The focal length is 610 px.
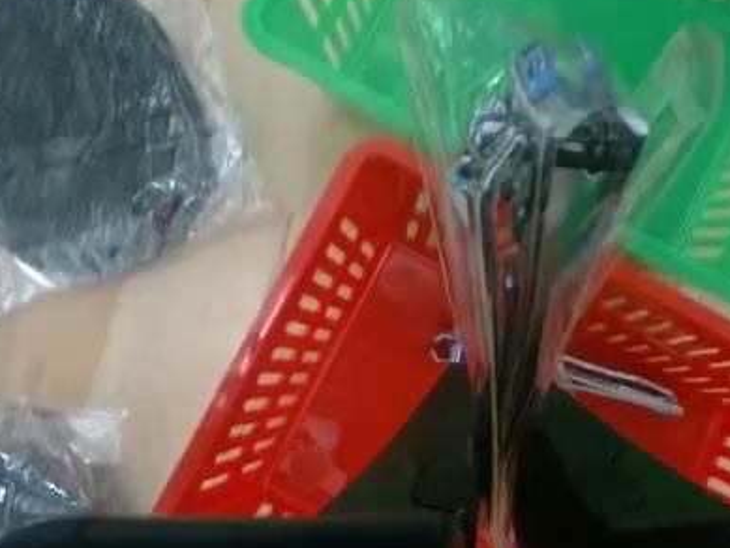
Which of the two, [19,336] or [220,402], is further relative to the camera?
[19,336]

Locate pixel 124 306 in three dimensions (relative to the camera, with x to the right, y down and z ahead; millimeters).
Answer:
(-74, 10, 198)

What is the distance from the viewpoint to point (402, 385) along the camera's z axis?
0.19 meters

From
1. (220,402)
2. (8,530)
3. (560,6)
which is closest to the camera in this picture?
(220,402)

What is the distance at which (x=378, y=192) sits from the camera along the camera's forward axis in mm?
157

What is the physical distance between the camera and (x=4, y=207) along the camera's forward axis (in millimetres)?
195

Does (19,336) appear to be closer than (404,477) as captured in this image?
No

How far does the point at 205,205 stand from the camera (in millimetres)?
195

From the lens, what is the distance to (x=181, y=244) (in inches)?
7.73

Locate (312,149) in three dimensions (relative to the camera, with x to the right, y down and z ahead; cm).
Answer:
(-1.6, -4.0, 20.1)

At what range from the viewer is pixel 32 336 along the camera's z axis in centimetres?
19.8

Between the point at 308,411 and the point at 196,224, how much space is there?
6.8cm

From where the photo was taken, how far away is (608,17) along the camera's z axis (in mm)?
199

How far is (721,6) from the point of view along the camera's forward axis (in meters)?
0.19

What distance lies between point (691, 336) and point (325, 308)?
0.317 ft

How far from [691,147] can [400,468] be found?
0.582 ft

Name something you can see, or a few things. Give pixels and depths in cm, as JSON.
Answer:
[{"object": "red slotted plastic bin", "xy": [402, 344], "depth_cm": 19.3}]

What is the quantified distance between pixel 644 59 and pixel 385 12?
89 mm
